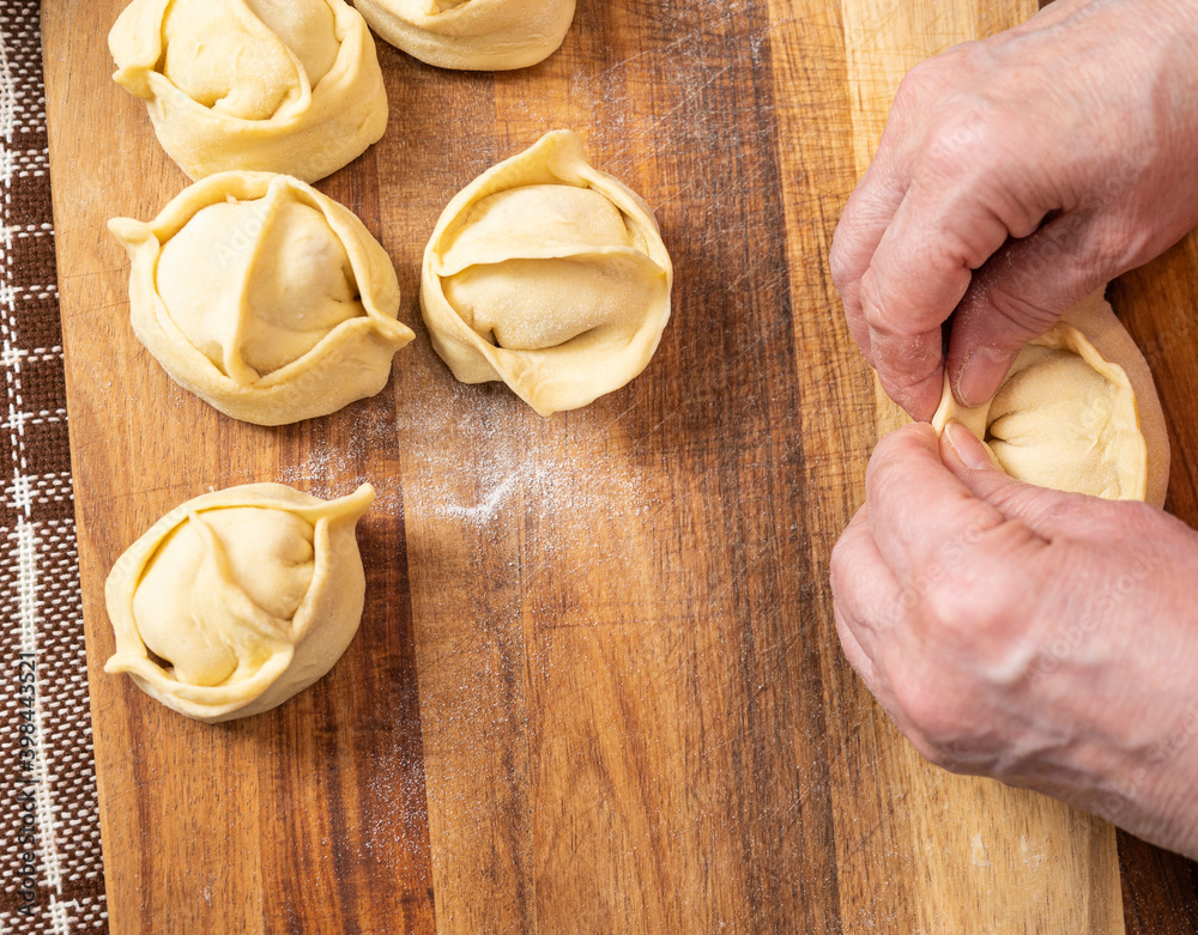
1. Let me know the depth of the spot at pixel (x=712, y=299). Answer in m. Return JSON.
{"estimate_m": 0.33}
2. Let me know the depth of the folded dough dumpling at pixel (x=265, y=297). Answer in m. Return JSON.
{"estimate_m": 0.30}
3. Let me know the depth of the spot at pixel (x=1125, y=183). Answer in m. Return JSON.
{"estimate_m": 0.26}
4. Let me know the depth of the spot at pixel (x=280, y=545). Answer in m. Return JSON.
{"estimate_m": 0.29}
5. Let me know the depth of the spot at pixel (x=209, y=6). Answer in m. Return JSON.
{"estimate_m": 0.30}
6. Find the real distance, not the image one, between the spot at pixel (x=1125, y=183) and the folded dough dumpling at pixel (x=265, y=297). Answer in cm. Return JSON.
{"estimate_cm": 18}
